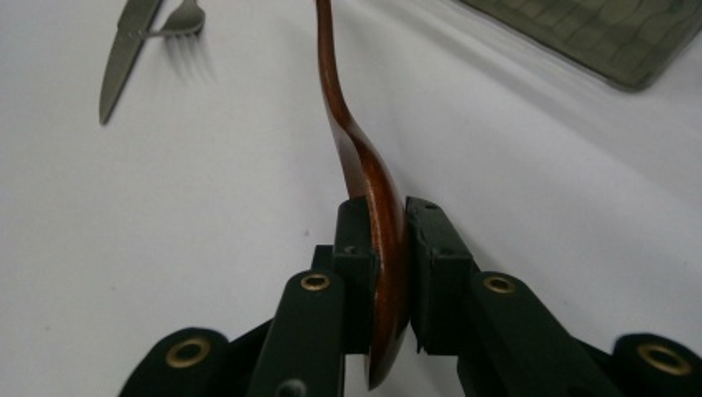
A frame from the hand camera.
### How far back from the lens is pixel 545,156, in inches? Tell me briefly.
The camera is separated from pixel 545,156 by 5.6 inches.

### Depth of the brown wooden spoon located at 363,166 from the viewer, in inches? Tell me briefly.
The brown wooden spoon located at 363,166 sits 3.7 inches from the camera.

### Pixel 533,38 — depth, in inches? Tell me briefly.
Measured from the camera, pixel 533,38 is 6.7 inches away.

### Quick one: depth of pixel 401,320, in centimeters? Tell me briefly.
The distance between the lens and pixel 401,320 is 8.0 centimeters.

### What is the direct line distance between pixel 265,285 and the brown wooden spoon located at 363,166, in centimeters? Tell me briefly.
distance from pixel 265,285 to the brown wooden spoon located at 363,166 is roughly 6.5 centimeters

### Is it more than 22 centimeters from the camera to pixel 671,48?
no

